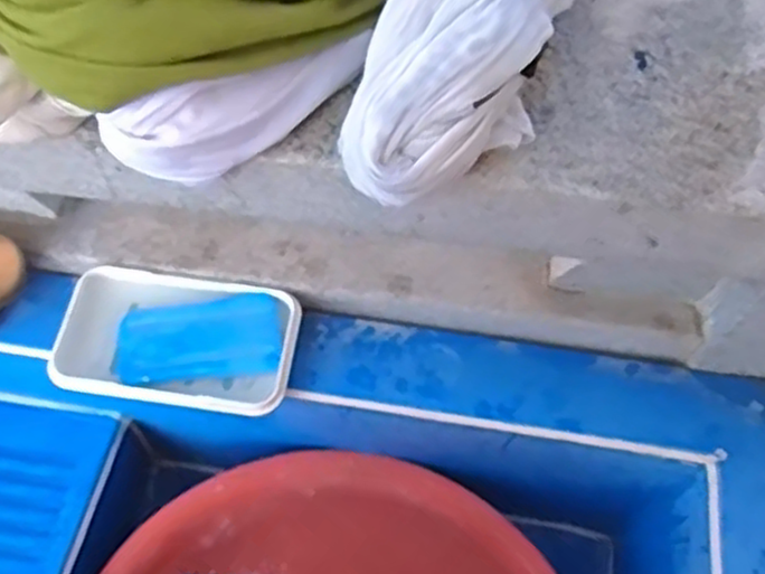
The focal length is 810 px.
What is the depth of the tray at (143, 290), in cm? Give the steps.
Edge pixels: (59, 327), (293, 360)
True size ~ 15.3 cm
Apparent size = sqrt((293 - 59)**2 + (360 - 327)**2) = 236 px
Distance from the camera = focal length * true size / apparent size = 810 * 15.3 / 236 = 52.5 cm
